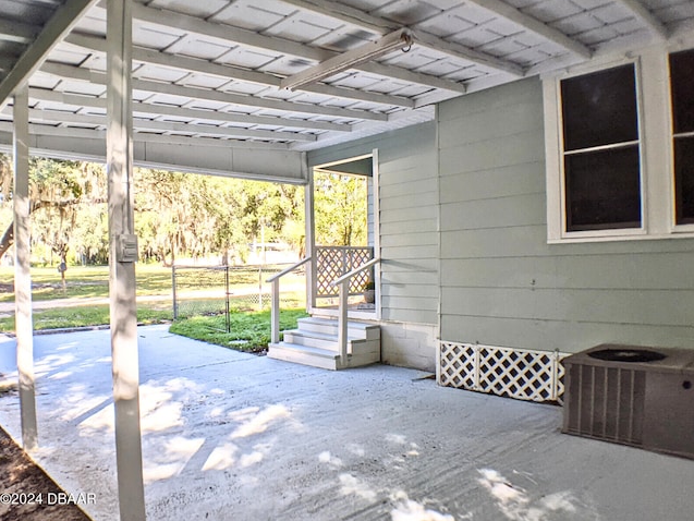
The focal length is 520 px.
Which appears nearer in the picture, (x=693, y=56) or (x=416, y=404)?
(x=693, y=56)

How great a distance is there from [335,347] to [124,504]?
4.37 meters

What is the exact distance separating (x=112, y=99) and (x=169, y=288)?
1647 cm

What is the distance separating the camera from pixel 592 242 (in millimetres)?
4335

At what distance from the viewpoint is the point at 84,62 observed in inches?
152

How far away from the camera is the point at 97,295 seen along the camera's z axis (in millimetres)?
16521

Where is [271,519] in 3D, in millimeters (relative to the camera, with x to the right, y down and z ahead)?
(-379, 1303, 2619)

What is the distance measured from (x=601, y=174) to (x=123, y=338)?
12.6 feet

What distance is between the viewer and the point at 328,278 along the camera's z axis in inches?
315

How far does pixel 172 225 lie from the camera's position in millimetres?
16962

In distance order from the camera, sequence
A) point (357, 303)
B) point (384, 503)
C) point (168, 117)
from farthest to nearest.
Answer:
point (357, 303) > point (168, 117) > point (384, 503)

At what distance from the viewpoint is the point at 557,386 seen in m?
4.55

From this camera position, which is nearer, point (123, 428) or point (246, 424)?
point (123, 428)

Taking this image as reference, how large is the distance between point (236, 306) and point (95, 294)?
18.8 feet

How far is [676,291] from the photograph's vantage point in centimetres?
392

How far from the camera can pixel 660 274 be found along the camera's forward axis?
3997mm

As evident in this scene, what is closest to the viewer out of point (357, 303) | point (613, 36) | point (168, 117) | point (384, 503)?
point (384, 503)

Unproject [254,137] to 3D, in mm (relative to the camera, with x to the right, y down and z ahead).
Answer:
(-1181, -1562, 6623)

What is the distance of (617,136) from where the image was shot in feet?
13.8

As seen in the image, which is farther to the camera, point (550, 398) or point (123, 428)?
point (550, 398)

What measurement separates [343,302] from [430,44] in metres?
3.32

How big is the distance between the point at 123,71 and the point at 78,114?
11.3 ft

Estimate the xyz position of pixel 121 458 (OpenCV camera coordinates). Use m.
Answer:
(-1.01, 0.88, 2.32)
